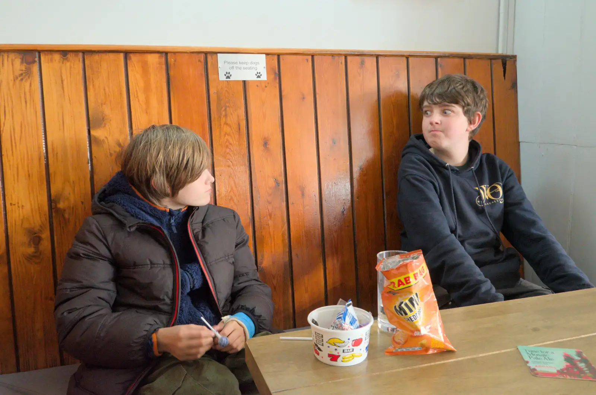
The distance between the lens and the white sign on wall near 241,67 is 7.7 ft.
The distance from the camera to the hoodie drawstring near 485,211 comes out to 8.0 ft.
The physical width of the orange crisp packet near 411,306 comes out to 0.4 ft.
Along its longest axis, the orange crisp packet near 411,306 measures 0.7 ft.
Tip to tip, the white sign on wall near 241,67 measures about 0.5 ft.
